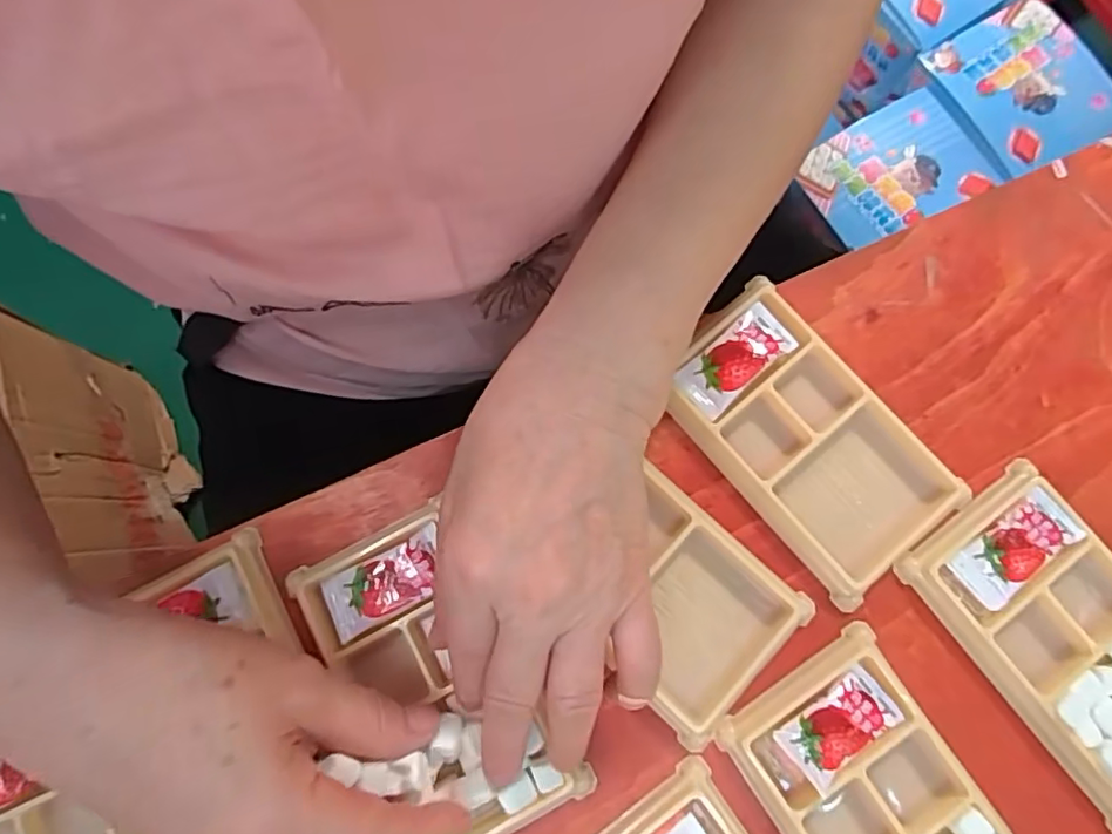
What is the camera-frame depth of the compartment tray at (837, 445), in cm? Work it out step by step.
Opposite edges: (701, 333), (911, 549)
Actual size parallel to the image plane ≈ 13.7 cm
Apparent size = √((911 − 701)² + (549 − 333)²) = 301 px
Focal length ≈ 680 px
Distance = focal length × actual size ÷ apparent size = 680 × 13.7 ÷ 301 = 31.0 cm
